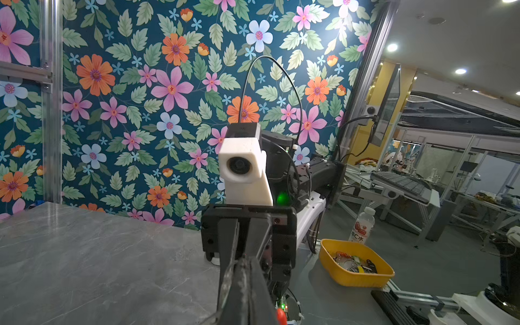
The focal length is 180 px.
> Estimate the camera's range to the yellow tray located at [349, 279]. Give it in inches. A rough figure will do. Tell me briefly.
Roughly 23 in.
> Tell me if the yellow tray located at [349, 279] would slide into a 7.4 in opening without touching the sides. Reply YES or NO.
NO
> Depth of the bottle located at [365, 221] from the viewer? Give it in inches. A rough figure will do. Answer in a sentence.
The depth is 31 in.
